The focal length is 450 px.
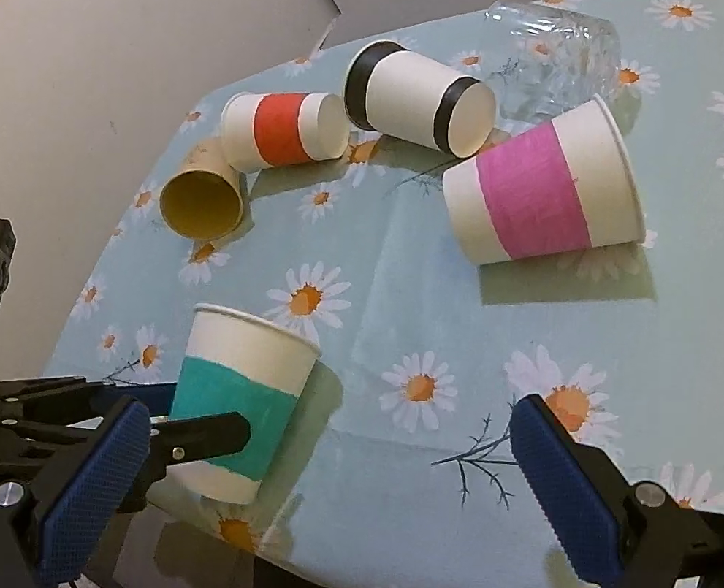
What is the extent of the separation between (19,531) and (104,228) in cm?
85.5

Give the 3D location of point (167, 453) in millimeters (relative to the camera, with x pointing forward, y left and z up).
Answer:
(154, 74, -62)

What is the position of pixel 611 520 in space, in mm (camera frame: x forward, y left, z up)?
(66, -47, -42)

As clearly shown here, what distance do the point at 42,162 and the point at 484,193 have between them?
790mm

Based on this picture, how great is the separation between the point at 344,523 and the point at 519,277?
0.155m

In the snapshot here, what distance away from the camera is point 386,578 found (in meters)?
0.177

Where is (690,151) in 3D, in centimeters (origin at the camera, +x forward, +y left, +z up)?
(21.3, -20.6, 8.5)

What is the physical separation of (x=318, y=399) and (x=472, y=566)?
0.410 ft

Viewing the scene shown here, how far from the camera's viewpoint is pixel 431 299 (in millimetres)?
250

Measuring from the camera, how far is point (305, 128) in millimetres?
323

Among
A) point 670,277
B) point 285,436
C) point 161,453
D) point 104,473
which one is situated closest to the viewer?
point 104,473

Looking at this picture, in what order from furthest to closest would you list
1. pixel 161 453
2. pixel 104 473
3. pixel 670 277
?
pixel 670 277 → pixel 161 453 → pixel 104 473

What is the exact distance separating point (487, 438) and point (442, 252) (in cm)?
11.4

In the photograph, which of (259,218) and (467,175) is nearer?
(467,175)

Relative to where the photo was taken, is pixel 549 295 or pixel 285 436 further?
pixel 285 436

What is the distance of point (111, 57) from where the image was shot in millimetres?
738

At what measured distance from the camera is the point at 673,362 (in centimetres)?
16.8

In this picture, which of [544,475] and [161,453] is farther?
[161,453]

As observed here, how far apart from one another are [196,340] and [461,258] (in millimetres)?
152

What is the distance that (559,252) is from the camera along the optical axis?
0.208 metres

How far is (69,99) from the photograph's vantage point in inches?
26.32

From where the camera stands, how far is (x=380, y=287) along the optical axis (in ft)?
0.884

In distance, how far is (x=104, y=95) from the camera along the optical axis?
2.419 feet
